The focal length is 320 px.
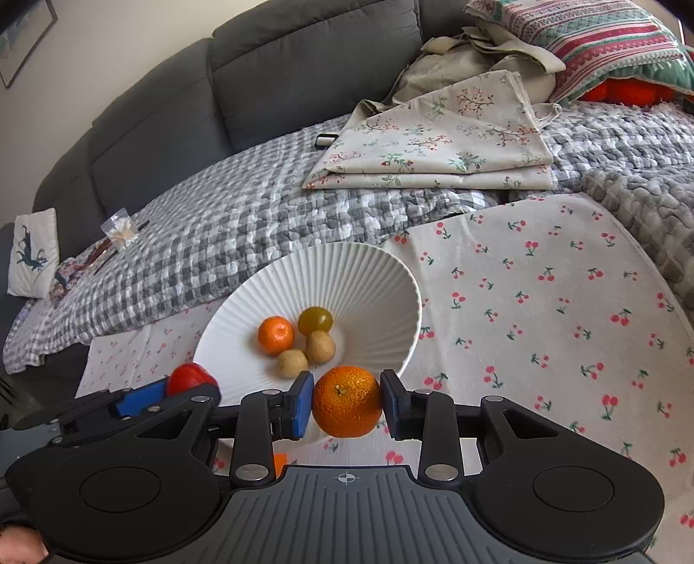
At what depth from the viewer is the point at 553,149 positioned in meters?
0.30

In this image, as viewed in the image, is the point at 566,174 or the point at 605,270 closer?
the point at 605,270

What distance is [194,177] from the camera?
76.5cm

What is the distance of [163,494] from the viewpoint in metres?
0.04

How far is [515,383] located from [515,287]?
0.09m

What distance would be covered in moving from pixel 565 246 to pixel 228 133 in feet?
2.87

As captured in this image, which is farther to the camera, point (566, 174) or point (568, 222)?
point (566, 174)

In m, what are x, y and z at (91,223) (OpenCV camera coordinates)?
(-0.966, -0.290, 0.913)

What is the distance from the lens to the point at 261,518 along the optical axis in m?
0.04

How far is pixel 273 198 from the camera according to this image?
0.43 metres

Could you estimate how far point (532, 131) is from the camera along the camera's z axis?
0.30 m

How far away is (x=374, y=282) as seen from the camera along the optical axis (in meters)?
0.28

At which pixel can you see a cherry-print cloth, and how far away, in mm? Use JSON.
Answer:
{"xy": [541, 303], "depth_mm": 226}

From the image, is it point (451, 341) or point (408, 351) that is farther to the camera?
point (451, 341)

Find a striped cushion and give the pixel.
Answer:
(607, 39)

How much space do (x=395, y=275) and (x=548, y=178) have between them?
0.21 m

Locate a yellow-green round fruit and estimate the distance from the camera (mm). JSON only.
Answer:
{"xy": [315, 320], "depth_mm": 282}

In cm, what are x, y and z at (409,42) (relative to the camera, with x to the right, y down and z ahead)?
(14.4, -60.2, 57.1)

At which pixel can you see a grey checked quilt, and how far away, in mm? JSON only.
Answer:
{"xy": [216, 229], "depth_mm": 422}

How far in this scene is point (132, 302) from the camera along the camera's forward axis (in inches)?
17.35

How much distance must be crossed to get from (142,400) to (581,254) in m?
0.36
